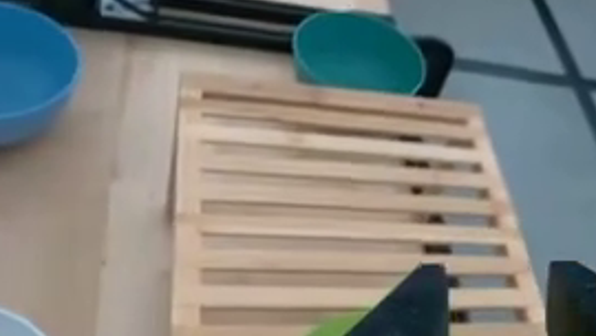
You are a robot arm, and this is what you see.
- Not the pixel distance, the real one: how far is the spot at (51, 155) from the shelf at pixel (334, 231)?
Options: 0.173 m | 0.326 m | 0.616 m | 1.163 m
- 0.326 m
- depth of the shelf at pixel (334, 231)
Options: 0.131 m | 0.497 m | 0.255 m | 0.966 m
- 0.497 m
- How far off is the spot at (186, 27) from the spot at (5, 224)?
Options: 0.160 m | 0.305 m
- 0.305 m
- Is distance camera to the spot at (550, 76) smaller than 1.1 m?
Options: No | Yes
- No
